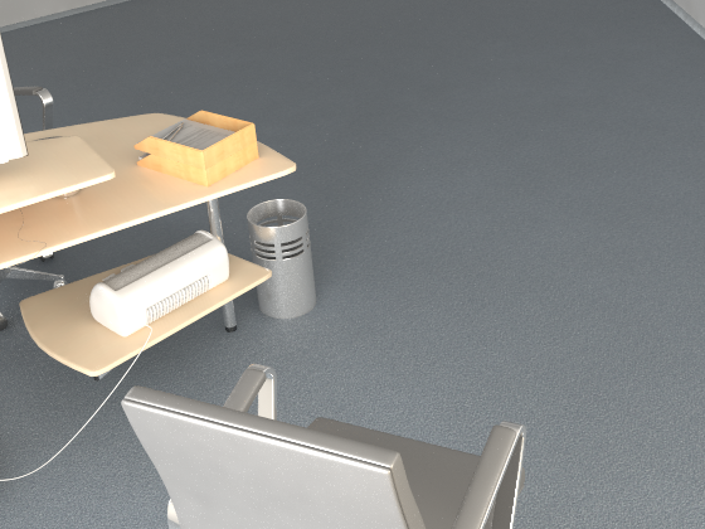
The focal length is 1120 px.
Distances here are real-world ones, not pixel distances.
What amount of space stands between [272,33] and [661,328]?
3.64 metres

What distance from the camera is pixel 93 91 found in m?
6.07

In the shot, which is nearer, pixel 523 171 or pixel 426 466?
pixel 426 466

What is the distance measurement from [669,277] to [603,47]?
232 centimetres

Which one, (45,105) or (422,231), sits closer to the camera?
(45,105)

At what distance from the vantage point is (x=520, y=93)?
5525mm

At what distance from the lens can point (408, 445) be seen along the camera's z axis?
8.16ft

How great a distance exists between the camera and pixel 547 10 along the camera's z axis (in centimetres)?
657

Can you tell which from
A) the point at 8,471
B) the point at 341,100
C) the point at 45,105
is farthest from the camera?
the point at 341,100

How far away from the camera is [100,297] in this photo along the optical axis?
3.39m

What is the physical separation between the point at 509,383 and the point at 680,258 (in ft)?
3.16

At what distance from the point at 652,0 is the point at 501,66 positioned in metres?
1.28

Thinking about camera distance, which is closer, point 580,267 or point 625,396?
point 625,396

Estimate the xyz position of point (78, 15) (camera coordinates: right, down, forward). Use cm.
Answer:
(-185, -168, 735)

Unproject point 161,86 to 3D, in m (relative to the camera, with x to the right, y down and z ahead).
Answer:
(-1.05, -0.98, 6.05)

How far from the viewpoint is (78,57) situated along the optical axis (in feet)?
21.7

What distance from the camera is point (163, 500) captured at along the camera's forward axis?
3.18 m

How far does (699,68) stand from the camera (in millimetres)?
5611

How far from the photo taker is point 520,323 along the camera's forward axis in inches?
150

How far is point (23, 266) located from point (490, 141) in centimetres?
213

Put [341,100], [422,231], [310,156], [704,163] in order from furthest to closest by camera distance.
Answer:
[341,100] → [310,156] → [704,163] → [422,231]

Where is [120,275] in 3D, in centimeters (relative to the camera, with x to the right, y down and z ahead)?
(-72, 3, 343)

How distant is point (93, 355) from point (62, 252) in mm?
1267
